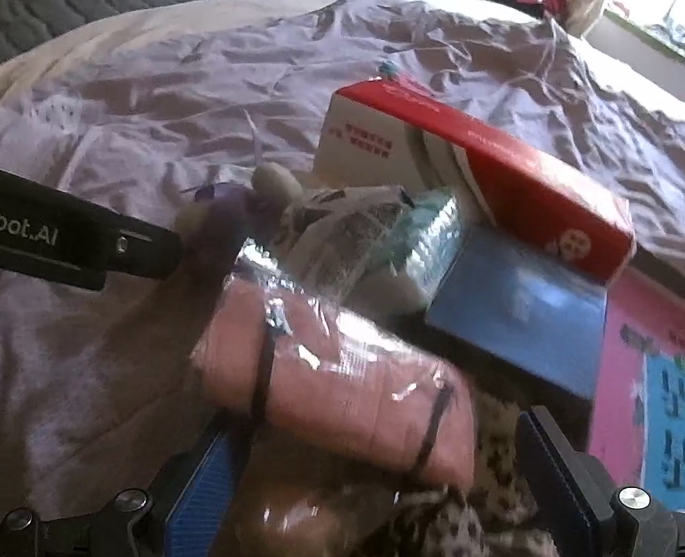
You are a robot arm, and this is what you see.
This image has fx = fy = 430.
1. What's the camera's distance to the red-and-white box at [465, 168]?
A: 9.9 centimeters
B: 19.6 centimeters
B: 19.6 centimeters
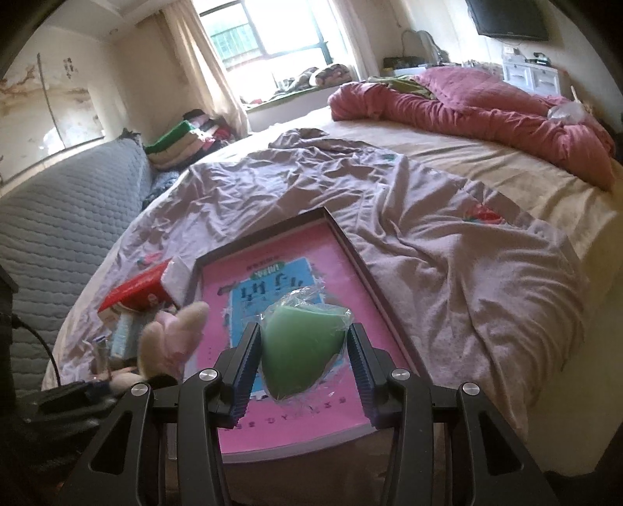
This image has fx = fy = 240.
2. What's the camera's distance to the pink tray at [273, 436]?
A: 7.4 centimeters
B: 16.0 centimeters
C: 34.7 centimeters
B: 16.0 centimeters
